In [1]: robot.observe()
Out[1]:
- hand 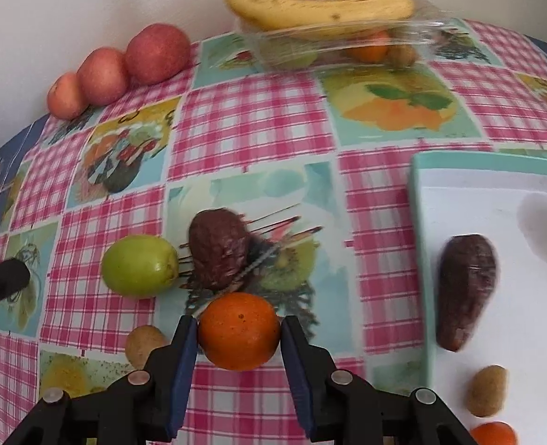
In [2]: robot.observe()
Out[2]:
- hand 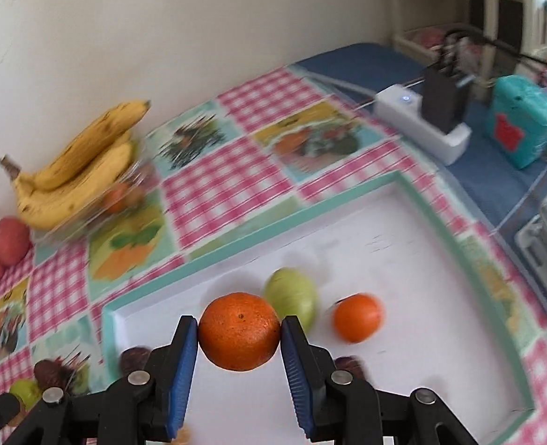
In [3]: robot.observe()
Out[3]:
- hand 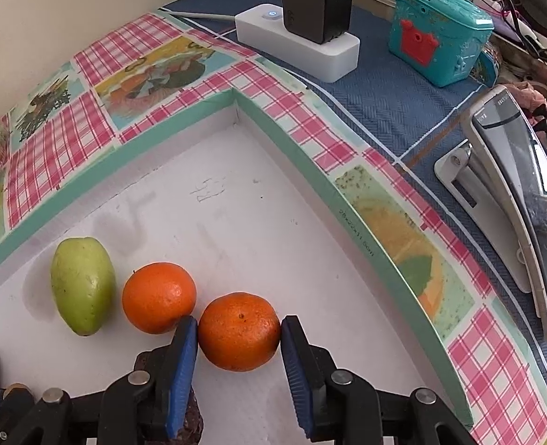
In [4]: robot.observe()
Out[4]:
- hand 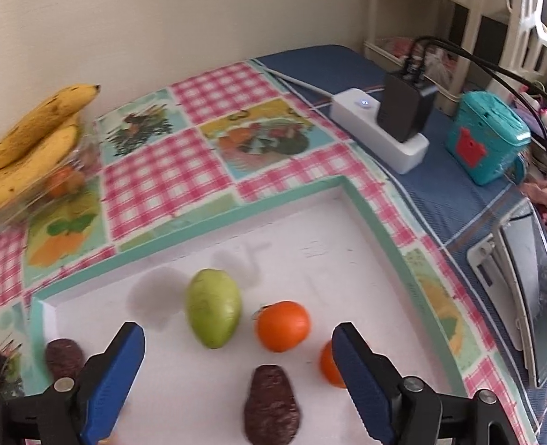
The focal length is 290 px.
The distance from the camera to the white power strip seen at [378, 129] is 0.275 m.
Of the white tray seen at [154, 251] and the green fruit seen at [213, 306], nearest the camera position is the green fruit.
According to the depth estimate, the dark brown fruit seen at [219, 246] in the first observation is 0.145 m from the camera.
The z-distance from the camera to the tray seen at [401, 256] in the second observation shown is 0.218 m.
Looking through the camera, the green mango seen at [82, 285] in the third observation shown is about 0.113 m away.
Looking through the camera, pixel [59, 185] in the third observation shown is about 0.176 m away.
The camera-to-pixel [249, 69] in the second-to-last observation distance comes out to 0.206 m.
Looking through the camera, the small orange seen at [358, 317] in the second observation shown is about 0.171 m away.
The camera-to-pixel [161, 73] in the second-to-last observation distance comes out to 0.223 m.
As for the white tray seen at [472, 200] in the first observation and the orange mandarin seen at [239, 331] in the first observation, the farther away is the white tray.
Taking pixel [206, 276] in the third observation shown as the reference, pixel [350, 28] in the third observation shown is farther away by 0.110 m.
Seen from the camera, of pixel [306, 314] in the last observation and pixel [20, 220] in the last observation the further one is pixel [20, 220] in the last observation.
